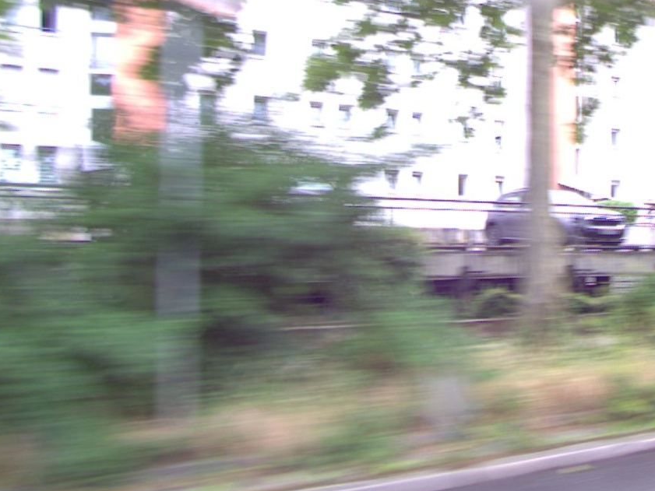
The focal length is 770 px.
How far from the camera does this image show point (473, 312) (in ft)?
42.4

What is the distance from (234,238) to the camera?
493cm

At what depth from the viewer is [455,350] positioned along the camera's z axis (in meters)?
5.04

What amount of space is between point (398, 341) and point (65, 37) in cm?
2730

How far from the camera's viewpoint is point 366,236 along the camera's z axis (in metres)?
6.02

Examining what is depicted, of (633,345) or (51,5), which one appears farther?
(51,5)

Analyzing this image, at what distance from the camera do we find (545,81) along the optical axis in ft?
23.0

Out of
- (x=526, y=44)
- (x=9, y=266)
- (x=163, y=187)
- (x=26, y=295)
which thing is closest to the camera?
(x=9, y=266)

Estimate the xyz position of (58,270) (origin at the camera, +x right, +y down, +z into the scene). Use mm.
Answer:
(-1766, 155, 5539)

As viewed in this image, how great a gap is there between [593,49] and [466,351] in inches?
284

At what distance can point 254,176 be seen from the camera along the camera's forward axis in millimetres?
5072

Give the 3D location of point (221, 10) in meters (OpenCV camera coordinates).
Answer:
(-0.68, -1.50, 5.23)

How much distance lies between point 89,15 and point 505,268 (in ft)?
32.7

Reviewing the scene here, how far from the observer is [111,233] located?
5352 millimetres

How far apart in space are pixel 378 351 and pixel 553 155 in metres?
2.55

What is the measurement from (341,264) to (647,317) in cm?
290

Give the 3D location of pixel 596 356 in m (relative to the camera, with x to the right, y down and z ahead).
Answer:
(2.36, 0.95, 6.50)

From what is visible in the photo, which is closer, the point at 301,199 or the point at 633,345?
the point at 301,199

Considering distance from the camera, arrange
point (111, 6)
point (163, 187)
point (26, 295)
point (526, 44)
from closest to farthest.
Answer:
1. point (26, 295)
2. point (163, 187)
3. point (111, 6)
4. point (526, 44)

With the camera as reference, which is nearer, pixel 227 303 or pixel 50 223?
pixel 227 303

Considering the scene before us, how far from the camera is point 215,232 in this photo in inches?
191

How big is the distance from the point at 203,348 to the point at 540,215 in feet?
10.6

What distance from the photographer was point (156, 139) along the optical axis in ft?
19.5
